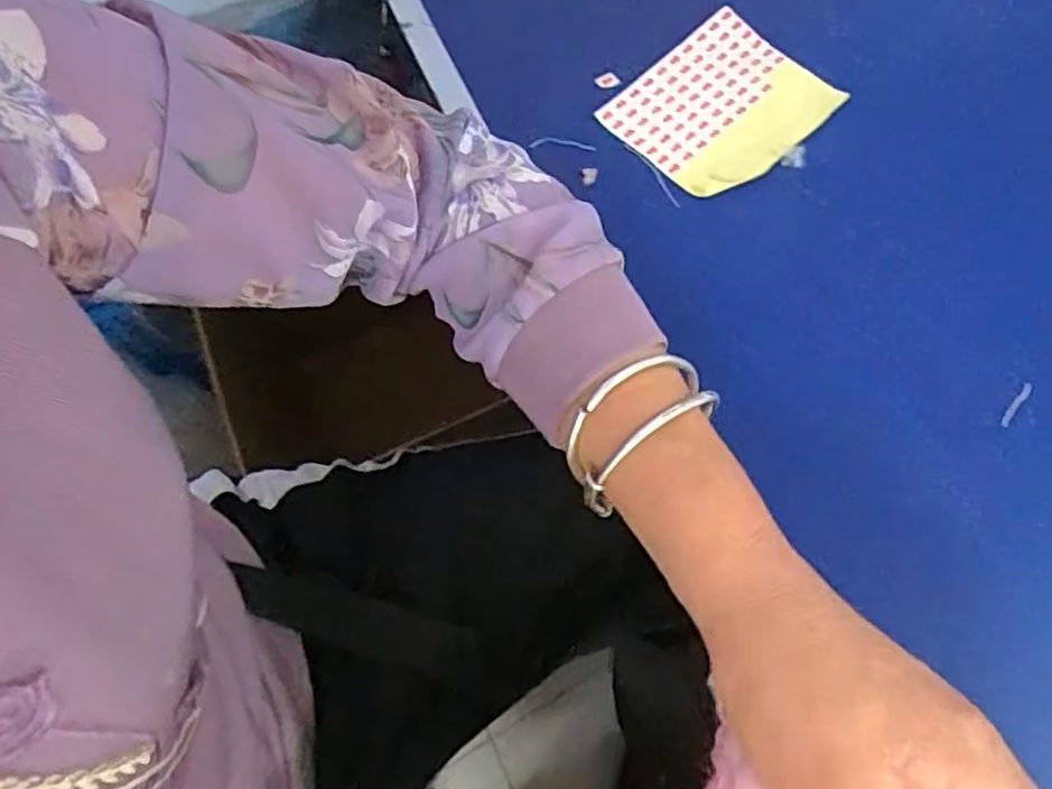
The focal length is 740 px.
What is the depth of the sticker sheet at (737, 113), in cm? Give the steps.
Edges: (595, 116), (848, 95)
Real size ≈ 15.5 cm
Apparent size = √((848 - 595)² + (116 - 95)²) = 254 px
Depth = focal length · real size / apparent size = 740 · 15.5 / 254 = 45.2 cm
